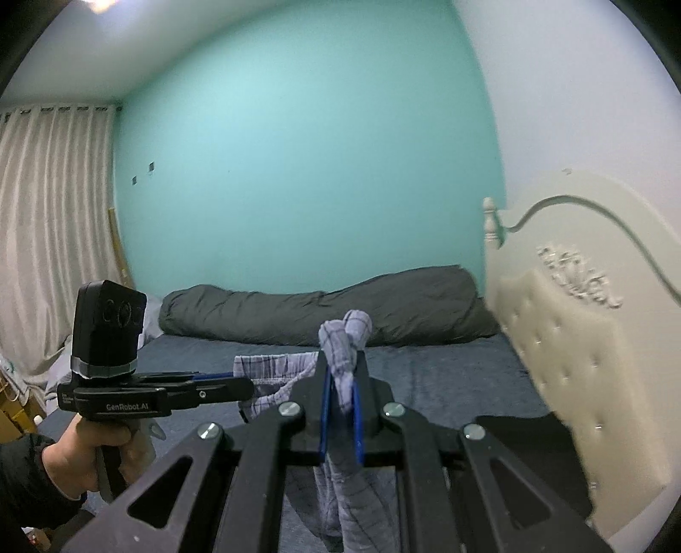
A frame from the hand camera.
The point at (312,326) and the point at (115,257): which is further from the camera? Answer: the point at (115,257)
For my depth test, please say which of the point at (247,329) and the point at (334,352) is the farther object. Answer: the point at (247,329)
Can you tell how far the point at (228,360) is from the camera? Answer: 1.12m
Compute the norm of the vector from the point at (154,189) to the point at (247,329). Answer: 1.38m
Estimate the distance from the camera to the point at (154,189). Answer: 1.52m
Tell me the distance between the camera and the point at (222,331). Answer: 1.27m
